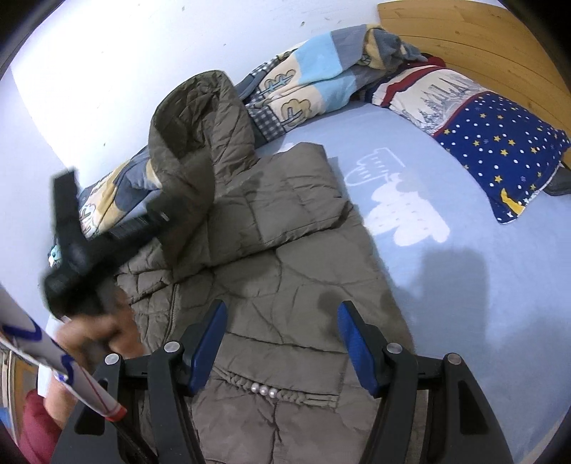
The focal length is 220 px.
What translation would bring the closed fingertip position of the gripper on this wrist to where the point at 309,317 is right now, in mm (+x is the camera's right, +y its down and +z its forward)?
(26, 33, 75)

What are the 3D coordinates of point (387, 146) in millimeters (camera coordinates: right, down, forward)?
(214, -201, 375)

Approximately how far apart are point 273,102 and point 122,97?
0.84 meters

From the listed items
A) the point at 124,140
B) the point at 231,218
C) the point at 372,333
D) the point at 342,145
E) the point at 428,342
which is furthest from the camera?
the point at 124,140

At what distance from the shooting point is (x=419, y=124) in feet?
1.27

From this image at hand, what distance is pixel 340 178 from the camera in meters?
0.36

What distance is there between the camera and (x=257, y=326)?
0.21m

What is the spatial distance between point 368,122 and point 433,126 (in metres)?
0.17

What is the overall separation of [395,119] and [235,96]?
39.4 centimetres

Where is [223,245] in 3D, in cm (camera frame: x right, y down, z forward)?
(-7.7, -0.2, 28.2)

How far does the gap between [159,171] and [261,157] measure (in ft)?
0.80

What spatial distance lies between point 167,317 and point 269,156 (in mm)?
372

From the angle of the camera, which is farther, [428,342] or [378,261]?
[378,261]

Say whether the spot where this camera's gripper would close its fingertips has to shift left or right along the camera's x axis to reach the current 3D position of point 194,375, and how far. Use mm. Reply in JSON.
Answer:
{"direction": "left", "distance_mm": 32}

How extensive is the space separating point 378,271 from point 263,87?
625mm

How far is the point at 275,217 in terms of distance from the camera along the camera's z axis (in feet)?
0.93

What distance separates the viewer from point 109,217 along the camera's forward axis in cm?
60.8

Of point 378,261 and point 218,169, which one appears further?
point 218,169

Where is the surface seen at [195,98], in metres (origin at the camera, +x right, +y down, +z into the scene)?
(-0.205, -0.353, 0.407)

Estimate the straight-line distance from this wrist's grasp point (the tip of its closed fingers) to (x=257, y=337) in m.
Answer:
0.10

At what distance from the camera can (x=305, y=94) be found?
469 mm

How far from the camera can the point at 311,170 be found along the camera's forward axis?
31.5 cm

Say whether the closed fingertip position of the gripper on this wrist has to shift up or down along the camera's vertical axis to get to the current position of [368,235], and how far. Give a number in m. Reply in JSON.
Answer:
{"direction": "up", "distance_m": 0.049}

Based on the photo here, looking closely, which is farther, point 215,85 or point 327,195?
point 215,85

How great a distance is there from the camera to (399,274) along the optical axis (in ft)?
0.73

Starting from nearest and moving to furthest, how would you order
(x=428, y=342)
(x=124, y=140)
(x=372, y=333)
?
(x=372, y=333), (x=428, y=342), (x=124, y=140)

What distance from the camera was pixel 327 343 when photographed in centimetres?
18.2
